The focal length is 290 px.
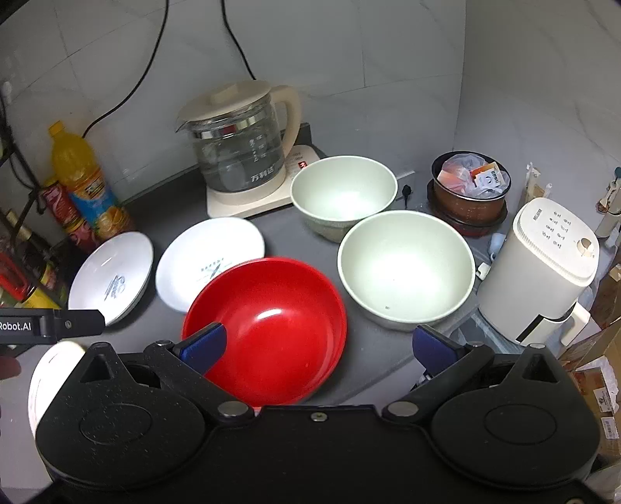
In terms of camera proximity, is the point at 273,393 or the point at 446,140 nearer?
the point at 273,393

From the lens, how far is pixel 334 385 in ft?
0.93

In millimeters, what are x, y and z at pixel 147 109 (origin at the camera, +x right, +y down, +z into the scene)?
(-316, -268, 406)

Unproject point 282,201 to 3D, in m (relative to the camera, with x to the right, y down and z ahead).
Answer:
(-0.061, -0.090, 0.457)

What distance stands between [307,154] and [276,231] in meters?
0.19

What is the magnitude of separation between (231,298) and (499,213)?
27.32 inches

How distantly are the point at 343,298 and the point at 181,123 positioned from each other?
437 millimetres

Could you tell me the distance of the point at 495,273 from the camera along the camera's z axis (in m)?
0.49

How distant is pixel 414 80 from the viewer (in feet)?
2.07

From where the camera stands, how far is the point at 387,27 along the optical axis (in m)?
0.49

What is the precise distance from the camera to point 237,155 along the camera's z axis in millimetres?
387

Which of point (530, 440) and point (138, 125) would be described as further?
point (138, 125)

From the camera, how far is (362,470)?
1.55 inches

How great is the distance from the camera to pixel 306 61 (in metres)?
0.49

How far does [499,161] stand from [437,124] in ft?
0.74

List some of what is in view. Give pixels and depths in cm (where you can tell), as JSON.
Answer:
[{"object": "white appliance", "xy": [543, 268], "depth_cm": 35.9}, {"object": "glass kettle", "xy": [240, 151]}, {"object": "red bowl", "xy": [268, 326], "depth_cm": 31.5}]

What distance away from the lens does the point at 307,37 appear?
453 mm

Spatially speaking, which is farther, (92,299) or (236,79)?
(236,79)
